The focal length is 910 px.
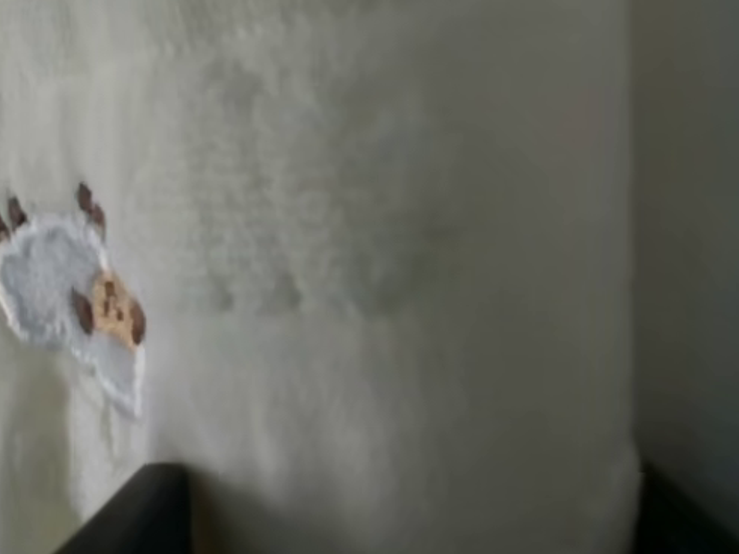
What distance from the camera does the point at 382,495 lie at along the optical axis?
0.091 m

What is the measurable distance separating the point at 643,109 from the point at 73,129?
2.79 inches

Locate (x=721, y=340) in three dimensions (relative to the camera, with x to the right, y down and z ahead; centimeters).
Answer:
(3.9, 0.7, 10.3)

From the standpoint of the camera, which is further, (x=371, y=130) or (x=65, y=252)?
(x=65, y=252)

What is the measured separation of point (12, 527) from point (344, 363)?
0.079 meters

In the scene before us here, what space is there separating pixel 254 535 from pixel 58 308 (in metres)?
0.048

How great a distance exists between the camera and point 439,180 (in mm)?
86

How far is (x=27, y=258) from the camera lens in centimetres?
13.1

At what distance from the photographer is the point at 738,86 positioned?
0.312ft

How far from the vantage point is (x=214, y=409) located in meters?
0.103

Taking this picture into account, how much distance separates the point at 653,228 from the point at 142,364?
6.4 centimetres

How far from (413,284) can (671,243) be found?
3.4 cm

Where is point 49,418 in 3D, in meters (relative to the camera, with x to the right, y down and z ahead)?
(-0.048, 0.021, 0.138)

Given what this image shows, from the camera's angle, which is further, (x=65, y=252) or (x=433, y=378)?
(x=65, y=252)

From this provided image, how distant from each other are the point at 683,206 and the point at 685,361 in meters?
0.018

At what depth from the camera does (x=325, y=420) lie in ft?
0.306

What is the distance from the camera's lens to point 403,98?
8.6 cm

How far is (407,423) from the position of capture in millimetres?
89

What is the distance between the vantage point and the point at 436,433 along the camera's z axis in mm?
89

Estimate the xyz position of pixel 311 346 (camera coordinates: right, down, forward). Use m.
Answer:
(-0.006, 0.007, 0.093)

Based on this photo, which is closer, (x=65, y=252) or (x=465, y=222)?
(x=465, y=222)
